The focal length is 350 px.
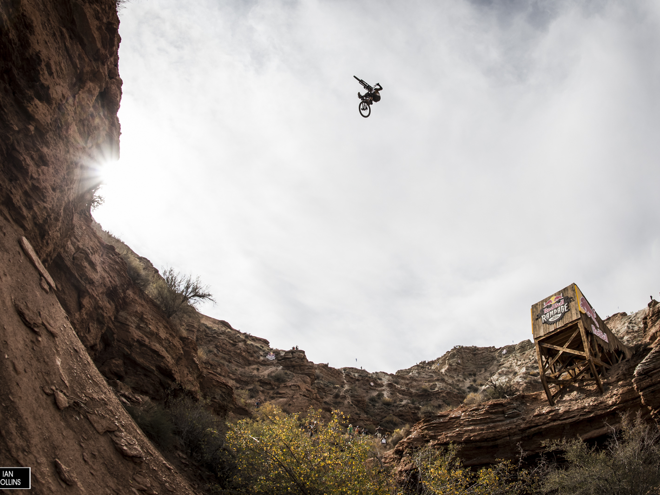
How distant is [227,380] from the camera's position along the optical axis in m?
26.5

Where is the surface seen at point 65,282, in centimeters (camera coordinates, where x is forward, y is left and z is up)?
(1307, 1000, -132)

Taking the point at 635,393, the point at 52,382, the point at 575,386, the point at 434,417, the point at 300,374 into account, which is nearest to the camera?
the point at 52,382

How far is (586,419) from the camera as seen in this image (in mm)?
13554

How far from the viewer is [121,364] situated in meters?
14.7

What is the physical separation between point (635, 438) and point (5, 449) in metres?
16.6

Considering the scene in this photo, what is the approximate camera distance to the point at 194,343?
64.8 ft

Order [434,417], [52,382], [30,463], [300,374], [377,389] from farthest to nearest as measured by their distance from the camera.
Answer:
[377,389], [300,374], [434,417], [52,382], [30,463]

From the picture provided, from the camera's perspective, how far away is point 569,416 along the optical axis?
14.1 meters

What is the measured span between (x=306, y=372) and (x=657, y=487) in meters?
26.9

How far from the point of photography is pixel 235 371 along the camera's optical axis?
3013 centimetres

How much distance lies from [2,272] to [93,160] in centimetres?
637

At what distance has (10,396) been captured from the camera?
671 centimetres

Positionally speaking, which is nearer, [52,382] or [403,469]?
[52,382]

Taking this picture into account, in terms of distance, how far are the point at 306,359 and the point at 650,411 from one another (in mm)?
27812

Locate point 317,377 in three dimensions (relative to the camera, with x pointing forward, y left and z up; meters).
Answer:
(36.28, 1.31, -13.67)

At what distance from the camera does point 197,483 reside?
1197cm

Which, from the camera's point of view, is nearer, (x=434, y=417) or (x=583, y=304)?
(x=583, y=304)

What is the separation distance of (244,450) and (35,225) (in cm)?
1024

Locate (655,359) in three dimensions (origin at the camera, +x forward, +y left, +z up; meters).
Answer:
(12.25, -11.56, -3.98)

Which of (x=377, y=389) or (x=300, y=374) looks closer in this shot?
(x=300, y=374)

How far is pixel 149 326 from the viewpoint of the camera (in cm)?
1683

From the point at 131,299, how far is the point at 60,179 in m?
7.49
